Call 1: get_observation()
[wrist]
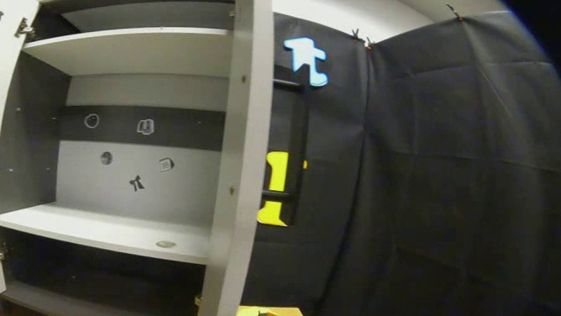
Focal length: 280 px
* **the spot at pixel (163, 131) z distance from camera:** 63 cm
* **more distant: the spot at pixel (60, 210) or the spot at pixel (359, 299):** the spot at pixel (359, 299)
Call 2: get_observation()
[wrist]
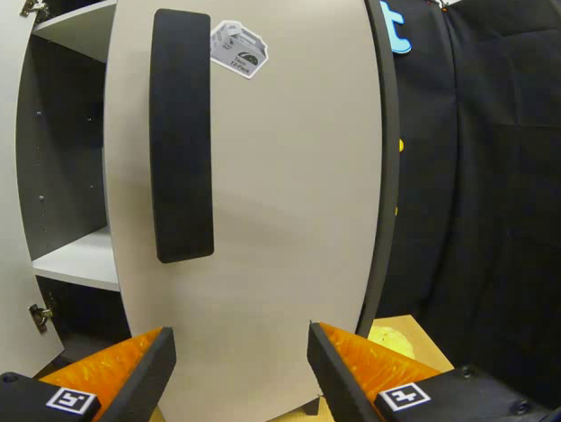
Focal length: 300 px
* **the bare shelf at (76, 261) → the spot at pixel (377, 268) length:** 43 cm
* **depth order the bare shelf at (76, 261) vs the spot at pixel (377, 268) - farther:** the bare shelf at (76, 261)
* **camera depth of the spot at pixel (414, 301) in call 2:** 108 cm
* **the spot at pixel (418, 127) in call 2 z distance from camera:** 91 cm
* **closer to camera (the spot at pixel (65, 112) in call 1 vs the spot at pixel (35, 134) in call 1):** the spot at pixel (35, 134) in call 1
